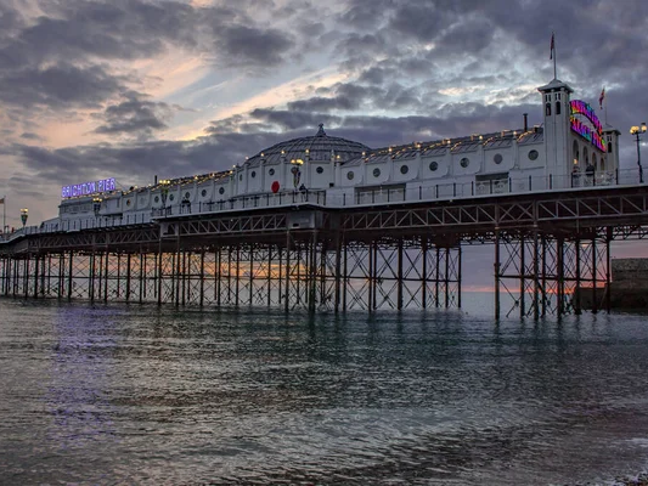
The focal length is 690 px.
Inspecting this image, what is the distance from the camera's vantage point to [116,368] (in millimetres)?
23112

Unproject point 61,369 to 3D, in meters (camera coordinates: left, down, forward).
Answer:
(8.60, 4.16, 22.48)

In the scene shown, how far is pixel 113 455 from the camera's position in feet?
39.8

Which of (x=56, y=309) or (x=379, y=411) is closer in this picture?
(x=379, y=411)

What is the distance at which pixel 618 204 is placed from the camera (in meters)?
52.0

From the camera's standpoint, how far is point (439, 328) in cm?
4795

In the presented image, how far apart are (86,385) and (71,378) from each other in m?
1.57

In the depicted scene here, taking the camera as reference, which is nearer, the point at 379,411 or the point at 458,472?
the point at 458,472

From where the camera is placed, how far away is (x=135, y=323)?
47.5 m

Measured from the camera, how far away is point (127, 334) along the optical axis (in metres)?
37.7

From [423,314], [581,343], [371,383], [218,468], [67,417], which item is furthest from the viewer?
[423,314]

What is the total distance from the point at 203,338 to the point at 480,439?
24468mm

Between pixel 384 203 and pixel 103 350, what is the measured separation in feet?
111

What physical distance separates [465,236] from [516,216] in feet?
49.4

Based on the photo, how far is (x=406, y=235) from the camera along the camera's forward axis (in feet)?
227

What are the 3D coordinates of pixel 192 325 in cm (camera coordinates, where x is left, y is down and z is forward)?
(907, 567, 4751)

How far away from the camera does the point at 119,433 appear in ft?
45.0

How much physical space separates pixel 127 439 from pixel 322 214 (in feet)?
162

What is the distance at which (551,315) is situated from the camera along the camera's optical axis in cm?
7113

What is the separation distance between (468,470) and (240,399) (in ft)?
25.3

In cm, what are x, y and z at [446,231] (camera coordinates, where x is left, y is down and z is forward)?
(-1056, -99, 5949)

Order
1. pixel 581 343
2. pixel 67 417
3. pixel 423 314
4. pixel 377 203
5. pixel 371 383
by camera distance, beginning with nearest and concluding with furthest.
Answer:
pixel 67 417
pixel 371 383
pixel 581 343
pixel 377 203
pixel 423 314

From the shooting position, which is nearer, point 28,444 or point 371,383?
point 28,444
